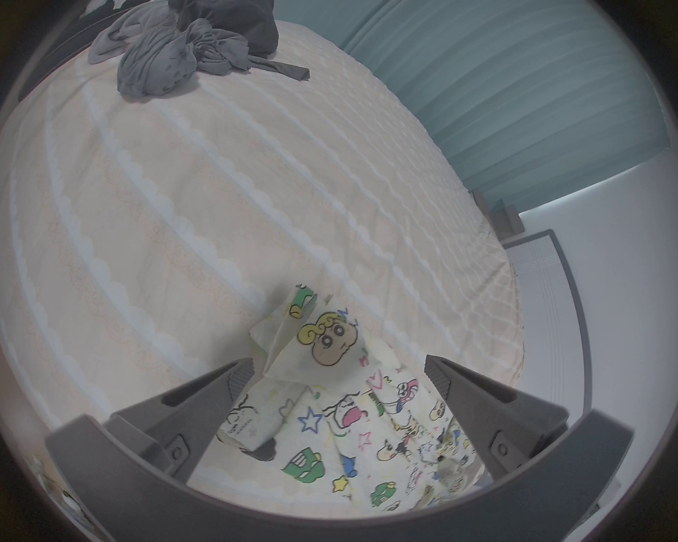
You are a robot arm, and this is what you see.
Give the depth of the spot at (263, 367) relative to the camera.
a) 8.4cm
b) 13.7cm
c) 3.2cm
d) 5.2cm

b

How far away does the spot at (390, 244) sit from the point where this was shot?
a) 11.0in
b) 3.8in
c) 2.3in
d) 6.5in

a

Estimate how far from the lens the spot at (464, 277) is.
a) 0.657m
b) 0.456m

b

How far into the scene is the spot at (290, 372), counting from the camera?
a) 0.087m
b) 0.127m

b

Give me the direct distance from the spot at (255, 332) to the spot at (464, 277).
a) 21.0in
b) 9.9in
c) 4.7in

a

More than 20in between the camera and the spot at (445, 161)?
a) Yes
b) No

a

